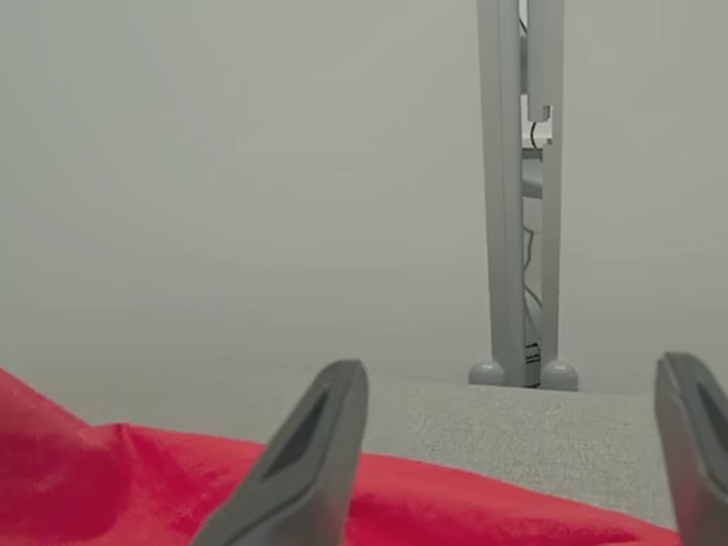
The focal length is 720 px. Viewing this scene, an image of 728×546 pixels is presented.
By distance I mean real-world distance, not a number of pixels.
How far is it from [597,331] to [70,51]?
0.605 meters

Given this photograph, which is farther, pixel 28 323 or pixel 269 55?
pixel 28 323

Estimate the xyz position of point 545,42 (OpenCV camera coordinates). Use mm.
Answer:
(162, -208, 631)

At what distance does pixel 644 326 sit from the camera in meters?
0.693

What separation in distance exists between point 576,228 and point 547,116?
11.3 centimetres

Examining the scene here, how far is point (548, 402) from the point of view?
43.1 cm

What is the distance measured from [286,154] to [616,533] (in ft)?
1.897

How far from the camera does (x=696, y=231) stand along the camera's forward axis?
2.100ft

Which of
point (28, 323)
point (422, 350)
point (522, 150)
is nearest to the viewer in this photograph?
point (522, 150)

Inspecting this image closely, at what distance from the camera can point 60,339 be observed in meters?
0.923

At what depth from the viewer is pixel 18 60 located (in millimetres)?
804

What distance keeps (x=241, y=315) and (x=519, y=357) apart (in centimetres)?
30.8

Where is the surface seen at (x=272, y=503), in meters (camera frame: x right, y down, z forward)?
(-0.010, 0.026, 0.085)

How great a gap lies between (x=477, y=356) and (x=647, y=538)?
538mm

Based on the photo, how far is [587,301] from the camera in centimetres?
70.7

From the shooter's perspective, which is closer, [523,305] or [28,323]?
[523,305]

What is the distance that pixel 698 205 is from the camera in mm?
631

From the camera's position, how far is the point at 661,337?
2.251 ft

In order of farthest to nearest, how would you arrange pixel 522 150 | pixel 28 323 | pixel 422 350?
pixel 28 323 → pixel 422 350 → pixel 522 150

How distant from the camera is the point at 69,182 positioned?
840 mm

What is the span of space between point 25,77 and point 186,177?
196 mm

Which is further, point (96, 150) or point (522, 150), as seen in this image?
point (96, 150)

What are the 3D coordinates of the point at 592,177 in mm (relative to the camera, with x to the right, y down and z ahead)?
(214, -90, 659)
